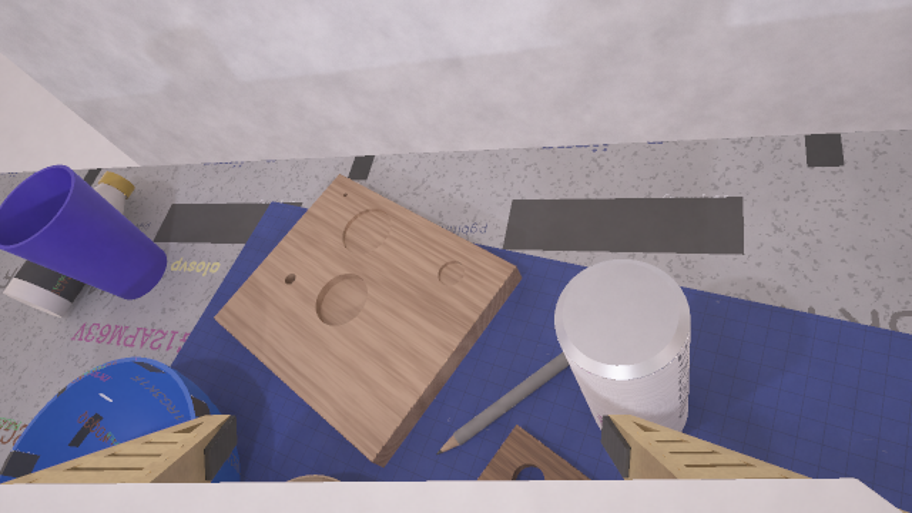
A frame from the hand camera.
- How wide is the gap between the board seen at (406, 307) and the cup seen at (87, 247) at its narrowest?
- 104 millimeters.
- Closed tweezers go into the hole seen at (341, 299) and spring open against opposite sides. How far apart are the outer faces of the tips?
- 43 millimeters.
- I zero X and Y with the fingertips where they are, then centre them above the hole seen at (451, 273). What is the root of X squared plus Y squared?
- 183 millimeters.
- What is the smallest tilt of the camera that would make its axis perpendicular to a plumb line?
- 54°.
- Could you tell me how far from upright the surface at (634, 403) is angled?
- 0°.
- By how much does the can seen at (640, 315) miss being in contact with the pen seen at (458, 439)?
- 18 millimeters.
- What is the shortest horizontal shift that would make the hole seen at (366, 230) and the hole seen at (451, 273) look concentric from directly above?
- 87 millimeters.
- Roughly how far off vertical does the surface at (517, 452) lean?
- 90°.
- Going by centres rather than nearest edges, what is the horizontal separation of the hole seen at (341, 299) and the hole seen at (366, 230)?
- 60 millimeters.
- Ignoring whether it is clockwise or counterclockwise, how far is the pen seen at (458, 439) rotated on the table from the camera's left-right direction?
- 31°.
